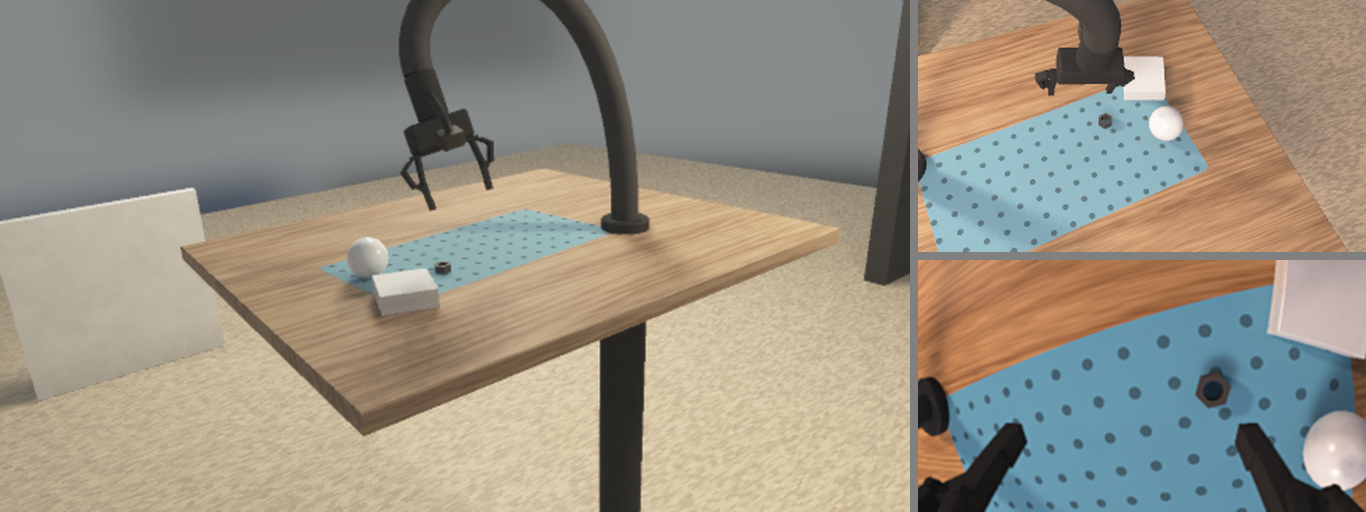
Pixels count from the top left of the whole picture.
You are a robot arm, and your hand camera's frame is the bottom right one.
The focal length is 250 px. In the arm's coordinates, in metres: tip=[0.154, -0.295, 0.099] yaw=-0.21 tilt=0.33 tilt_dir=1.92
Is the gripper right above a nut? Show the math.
Nut: at (1212, 401)
Going straight down, the gripper lands at: (1162, 388)
Error right in the picture: about 0.041 m
Error up in the picture: about -0.008 m
Picture right, in the arm's axes = (cos(yaw), sin(yaw)) = (cos(-0.21), sin(-0.21)) = (0.978, -0.208)
Picture up, in the arm's axes = (-sin(yaw), cos(yaw)) = (0.208, 0.978)
Move = error right * picture right + error up * picture up = 0.041 * (0.978, -0.208) + (-0.008) * (0.208, 0.978) = (0.038, -0.016) m
Target = tip + move = (0.154, -0.295) + (0.038, -0.016) = (0.192, -0.311) m
Length of the move = sqrt(0.038^2 + (-0.016)^2) = 0.041 m
Lined up (within 0.02 m)? 0.041 >= 0.02, so no
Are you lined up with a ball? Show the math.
Ball: at (1340, 450)
Going straight down, the gripper lands at: (1162, 388)
Error right in the picture: about 0.137 m
Error up in the picture: about -0.030 m
Picture right, in the arm's axes = (cos(yaw), sin(yaw)) = (cos(-0.21), sin(-0.21)) = (0.978, -0.208)
Picture up, in the arm's axes = (-sin(yaw), cos(yaw)) = (0.208, 0.978)
Move = error right * picture right + error up * picture up = 0.137 * (0.978, -0.208) + (-0.030) * (0.208, 0.978) = (0.128, -0.058) m
Target = tip + move = (0.154, -0.295) + (0.128, -0.058) = (0.282, -0.353) m
Length of the move = sqrt(0.128^2 + (-0.058)^2) = 0.141 m
Lined up (within 0.02 m)? 0.141 >= 0.02, so no
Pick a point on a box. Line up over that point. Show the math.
Box: at (1322, 291)
Going straight down, the gripper lands at: (1162, 388)
Error right in the picture: about 0.126 m
Error up in the picture: about 0.083 m
Picture right, in the arm's axes = (cos(yaw), sin(yaw)) = (cos(-0.21), sin(-0.21)) = (0.978, -0.208)
Picture up, in the arm's axes = (-sin(yaw), cos(yaw)) = (0.208, 0.978)
Move = error right * picture right + error up * picture up = 0.126 * (0.978, -0.208) + 0.083 * (0.208, 0.978) = (0.140, 0.055) m
Target = tip + move = (0.154, -0.295) + (0.140, 0.055) = (0.294, -0.240) m
Length of the move = sqrt(0.140^2 + 0.055^2) = 0.150 m
Lined up before the move (within 0.02 m)? 0.150 >= 0.02, so no
